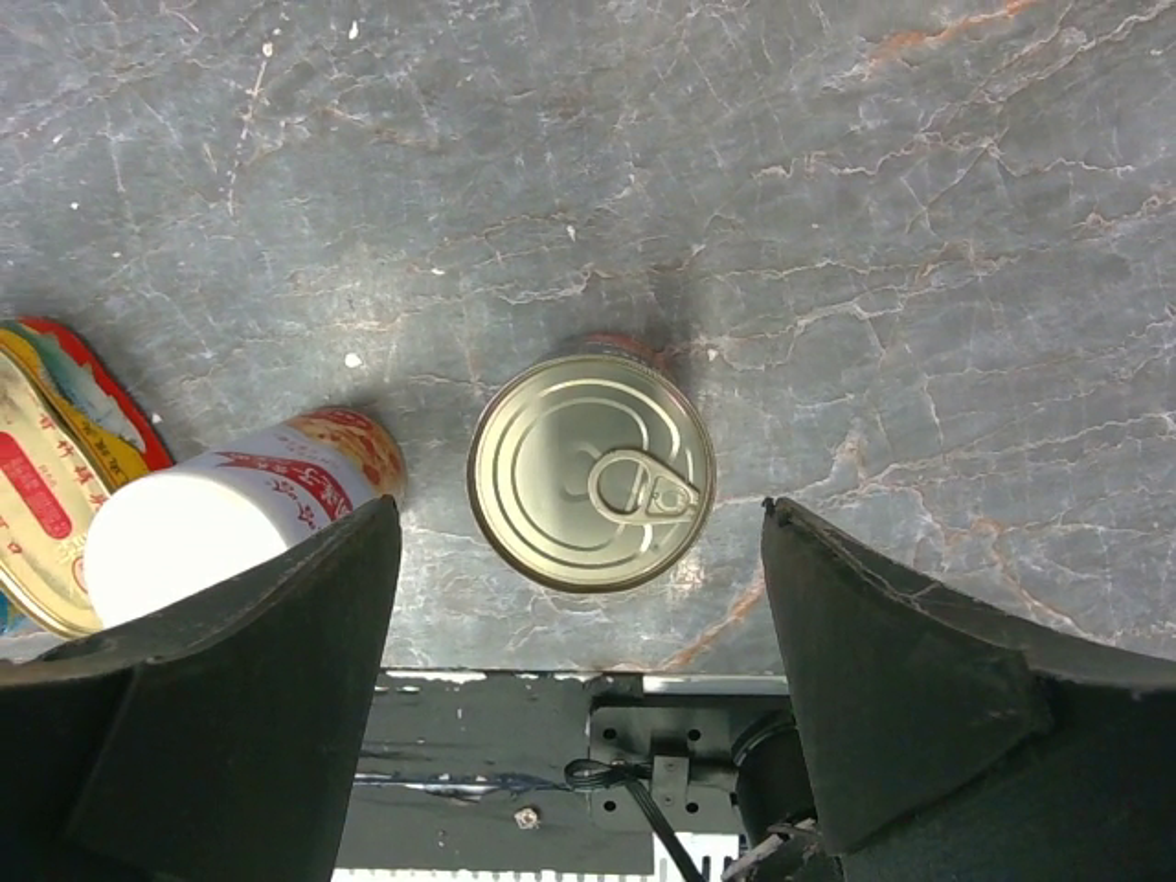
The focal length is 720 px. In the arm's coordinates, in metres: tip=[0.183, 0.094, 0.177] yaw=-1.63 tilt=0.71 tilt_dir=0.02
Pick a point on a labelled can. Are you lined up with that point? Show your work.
Labelled can: at (590, 478)
Spot straight below the gripper: (594, 460)
Gap right in the picture ~ -0.002 m
Gap up in the picture ~ -0.006 m
Picture right, in the arm's axes = (cos(yaw), sin(yaw)) = (cos(-1.63), sin(-1.63)) = (-0.059, -0.998)
Picture up, in the arm's axes = (-sin(yaw), cos(yaw)) = (0.998, -0.059)
Move = gap right * picture right + gap up * picture up = -0.002 * (-0.059, -0.998) + (-0.006) * (0.998, -0.059) = (-0.006, 0.002) m
Target = tip + move = (0.183, 0.094) + (-0.006, 0.002) = (0.177, 0.096) m
Length of the move = sqrt((-0.006)**2 + 0.002**2) = 0.006 m
Lined up (within 0.02 m)? 0.006 < 0.02, so yes
